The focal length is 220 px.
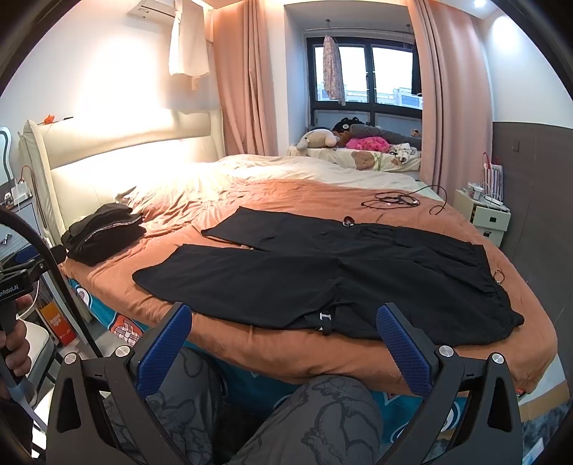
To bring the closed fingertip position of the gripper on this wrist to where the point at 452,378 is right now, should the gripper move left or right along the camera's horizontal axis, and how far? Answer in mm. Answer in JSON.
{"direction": "right", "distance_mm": 54}

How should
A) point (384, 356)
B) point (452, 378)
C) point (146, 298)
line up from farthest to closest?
point (146, 298), point (384, 356), point (452, 378)

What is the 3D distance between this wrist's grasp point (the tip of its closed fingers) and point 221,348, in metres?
0.176

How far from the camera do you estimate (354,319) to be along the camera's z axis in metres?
0.250

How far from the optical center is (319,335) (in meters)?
0.244

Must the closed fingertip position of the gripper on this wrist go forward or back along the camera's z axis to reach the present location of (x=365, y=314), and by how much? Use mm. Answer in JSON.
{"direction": "forward", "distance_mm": 122}

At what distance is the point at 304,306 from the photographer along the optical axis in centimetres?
27.8

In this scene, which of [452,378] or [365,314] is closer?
[452,378]

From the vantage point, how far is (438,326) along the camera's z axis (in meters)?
0.225

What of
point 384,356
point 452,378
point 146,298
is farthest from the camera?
point 146,298

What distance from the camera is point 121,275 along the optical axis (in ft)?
1.174

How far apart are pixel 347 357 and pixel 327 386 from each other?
0.041 m

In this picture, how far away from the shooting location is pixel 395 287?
11.57 inches

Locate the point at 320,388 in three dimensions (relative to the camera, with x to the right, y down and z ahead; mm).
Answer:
(37, 150, 191)

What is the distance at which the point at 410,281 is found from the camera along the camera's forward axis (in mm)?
299

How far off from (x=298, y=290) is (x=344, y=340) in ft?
0.322

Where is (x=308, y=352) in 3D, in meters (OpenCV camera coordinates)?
(0.027, 0.125, 0.232)

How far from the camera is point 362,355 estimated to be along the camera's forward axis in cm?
21.7

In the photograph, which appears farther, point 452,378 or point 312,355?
point 312,355

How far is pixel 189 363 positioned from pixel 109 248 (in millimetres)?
362

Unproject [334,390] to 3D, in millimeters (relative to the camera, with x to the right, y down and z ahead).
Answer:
(50, 149, 185)

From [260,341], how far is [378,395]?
16.0 centimetres

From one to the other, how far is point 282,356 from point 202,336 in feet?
0.348

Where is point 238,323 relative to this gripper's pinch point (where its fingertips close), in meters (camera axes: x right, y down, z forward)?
(-0.059, 0.066, 0.136)

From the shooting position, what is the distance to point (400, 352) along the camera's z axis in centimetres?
8.1

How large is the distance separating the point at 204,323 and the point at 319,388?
0.164 metres
